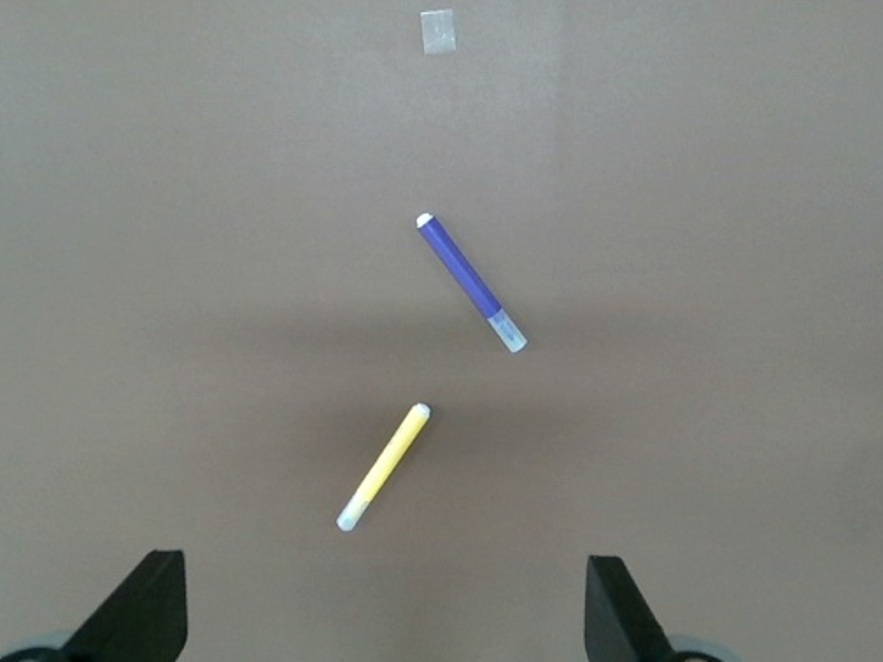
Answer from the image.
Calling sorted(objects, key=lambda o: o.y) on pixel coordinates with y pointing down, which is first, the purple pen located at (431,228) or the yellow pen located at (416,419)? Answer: the purple pen
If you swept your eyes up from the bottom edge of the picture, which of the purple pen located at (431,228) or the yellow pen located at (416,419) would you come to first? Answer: the yellow pen
